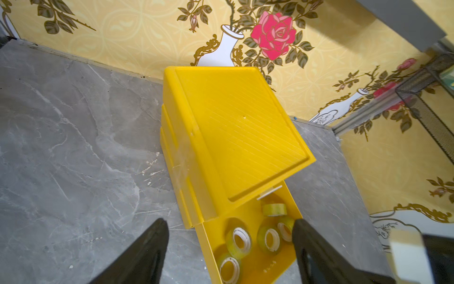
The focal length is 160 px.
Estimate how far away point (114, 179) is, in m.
0.33
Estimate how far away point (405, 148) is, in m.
0.57
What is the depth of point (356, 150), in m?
0.72
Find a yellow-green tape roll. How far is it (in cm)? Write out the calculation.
Position in the image: (276, 209)
Edges: (262, 210), (286, 210)
Size in the image = 286 - 262 = 24 px
True size: about 4.8 cm
Depth = focal length * true size / size in the image = 160 * 4.8 / 24 = 32.0 cm
